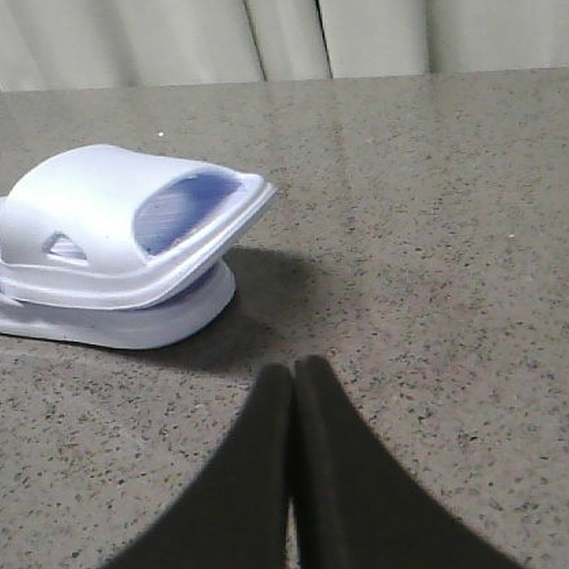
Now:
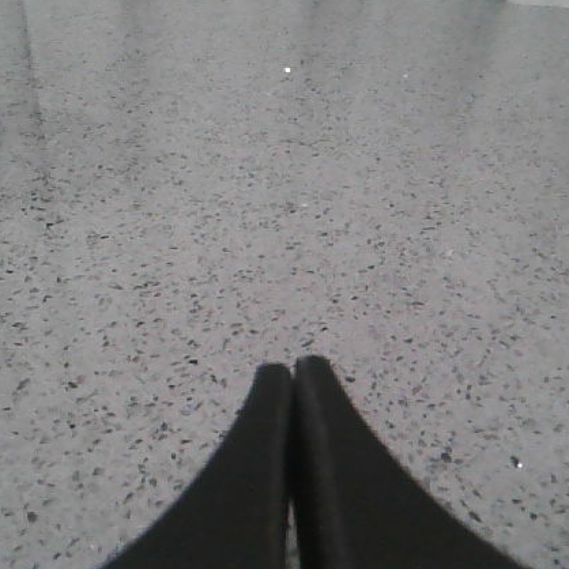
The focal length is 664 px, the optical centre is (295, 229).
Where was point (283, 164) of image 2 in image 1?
out of view
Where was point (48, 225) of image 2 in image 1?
[420, 420]
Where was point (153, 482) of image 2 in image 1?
out of view
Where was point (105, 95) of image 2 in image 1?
[440, 244]
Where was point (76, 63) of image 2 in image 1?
[406, 201]
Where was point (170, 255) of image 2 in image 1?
[543, 468]
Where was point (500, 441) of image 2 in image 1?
out of view
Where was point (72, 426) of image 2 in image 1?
out of view
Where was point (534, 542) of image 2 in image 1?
out of view
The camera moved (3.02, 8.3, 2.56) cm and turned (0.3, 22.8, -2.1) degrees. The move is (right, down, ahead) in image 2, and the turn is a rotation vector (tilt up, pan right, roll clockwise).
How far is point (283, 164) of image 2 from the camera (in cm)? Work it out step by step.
Same point in image 1: out of view, so can't triangulate
Depth: about 30.7 cm
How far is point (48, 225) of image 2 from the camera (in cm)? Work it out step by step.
Same point in image 1: (420, 420)
Lens distortion: small
Corrected for the turn = (420, 420) rotated by (-0.3, -22.8, 2.1) degrees = (145, 425)
Shift in y = 425 - 225 = 200 px
Pixels from centre = 425 - 229 = 196 px
Depth = (focal length * move down - pixels from centre * move ahead) / shift = (664 * 8.3 - 196 * 2.56) / 200 = (5511.2 - 501.76) / 200 = 5009.44 / 200 = 25.0 cm
